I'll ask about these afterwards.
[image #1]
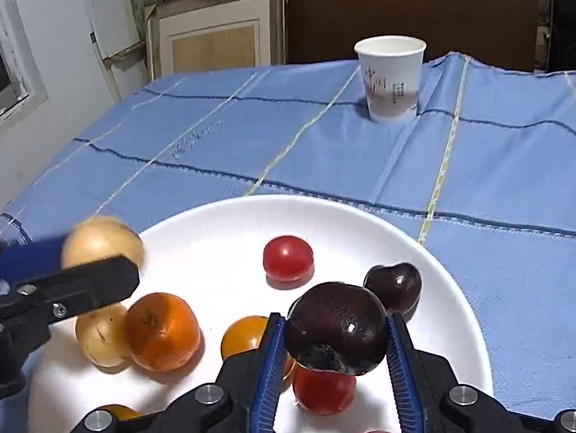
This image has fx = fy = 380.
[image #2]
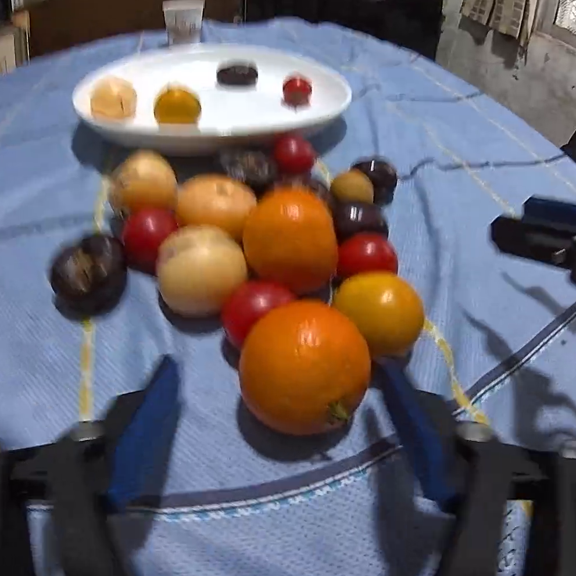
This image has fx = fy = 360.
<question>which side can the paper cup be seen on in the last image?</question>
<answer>Left</answer>
